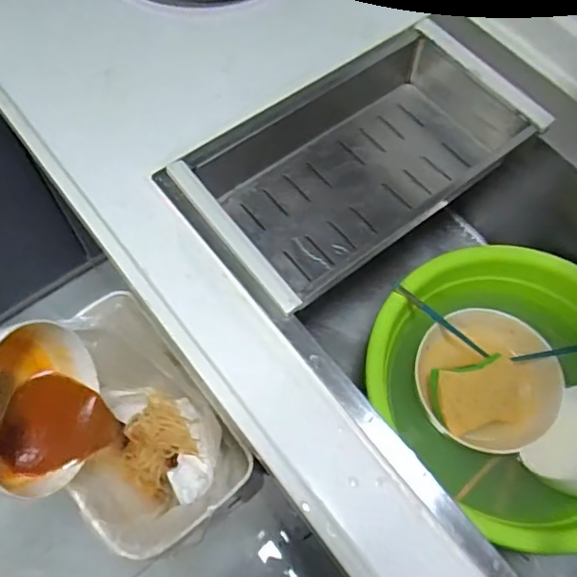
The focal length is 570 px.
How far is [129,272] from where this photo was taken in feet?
1.773

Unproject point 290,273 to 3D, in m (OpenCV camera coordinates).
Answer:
(0.003, -0.016, 0.617)

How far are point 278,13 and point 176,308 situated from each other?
415 mm

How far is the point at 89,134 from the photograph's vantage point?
61.7 cm

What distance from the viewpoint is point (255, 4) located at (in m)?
0.717

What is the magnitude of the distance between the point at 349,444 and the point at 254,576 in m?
0.848

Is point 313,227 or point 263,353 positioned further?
point 313,227

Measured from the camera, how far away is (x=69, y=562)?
1.158 metres

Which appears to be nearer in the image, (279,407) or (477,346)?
(279,407)

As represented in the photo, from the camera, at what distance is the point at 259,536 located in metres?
1.195

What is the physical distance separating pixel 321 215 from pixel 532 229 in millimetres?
312

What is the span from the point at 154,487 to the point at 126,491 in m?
0.071

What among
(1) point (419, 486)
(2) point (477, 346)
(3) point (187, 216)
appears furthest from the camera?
(2) point (477, 346)

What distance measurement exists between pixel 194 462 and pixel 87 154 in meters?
0.382

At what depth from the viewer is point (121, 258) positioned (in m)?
0.546

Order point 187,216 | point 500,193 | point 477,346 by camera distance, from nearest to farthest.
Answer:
point 187,216, point 477,346, point 500,193

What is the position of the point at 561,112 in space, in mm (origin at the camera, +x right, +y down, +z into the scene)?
(325, -209, 675)

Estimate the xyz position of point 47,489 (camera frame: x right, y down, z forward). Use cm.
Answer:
(-20.9, 17.4, 49.0)

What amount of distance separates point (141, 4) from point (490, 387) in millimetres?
623

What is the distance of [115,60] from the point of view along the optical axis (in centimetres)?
67.1

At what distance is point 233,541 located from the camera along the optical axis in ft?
3.933

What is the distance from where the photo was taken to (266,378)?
0.497 meters

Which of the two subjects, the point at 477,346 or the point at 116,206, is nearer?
the point at 116,206
